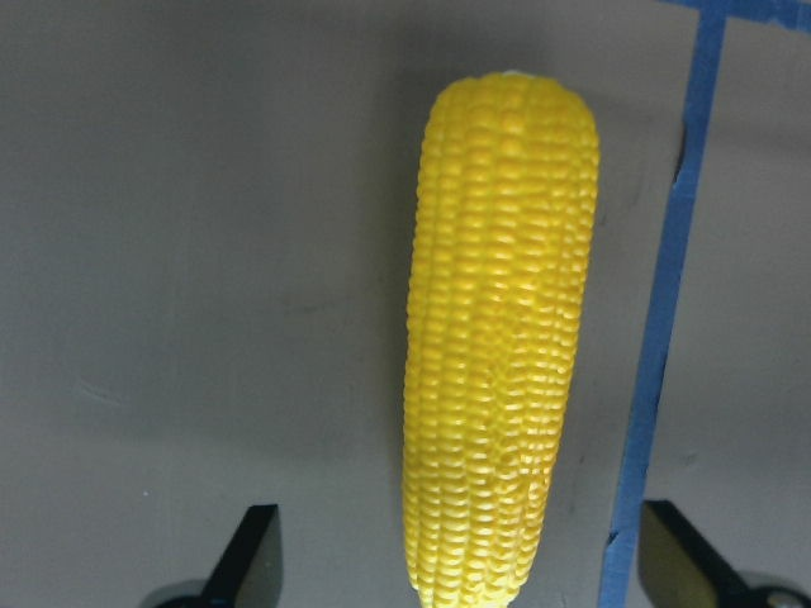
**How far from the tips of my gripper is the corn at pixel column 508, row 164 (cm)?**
9.6 centimetres

